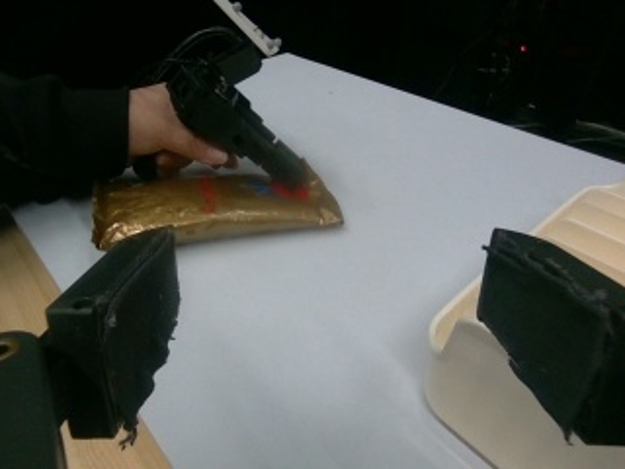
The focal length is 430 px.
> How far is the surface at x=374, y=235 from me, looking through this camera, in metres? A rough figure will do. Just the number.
0.35
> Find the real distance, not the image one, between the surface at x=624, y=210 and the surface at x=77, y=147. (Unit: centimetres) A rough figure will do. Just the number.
39
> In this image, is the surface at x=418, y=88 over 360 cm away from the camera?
No.
